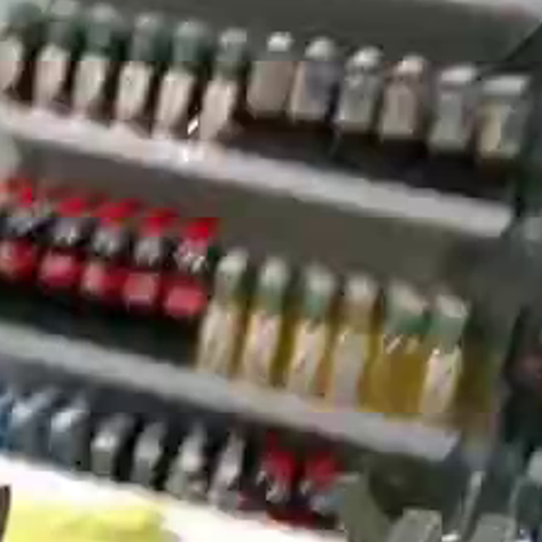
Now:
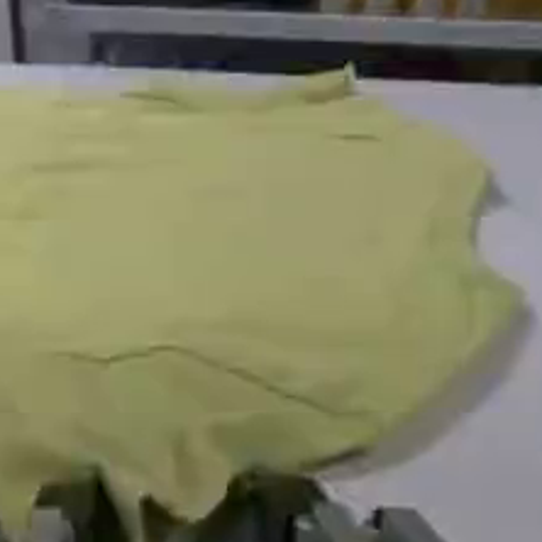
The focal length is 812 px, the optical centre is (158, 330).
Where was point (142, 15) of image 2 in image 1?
[22, 341]
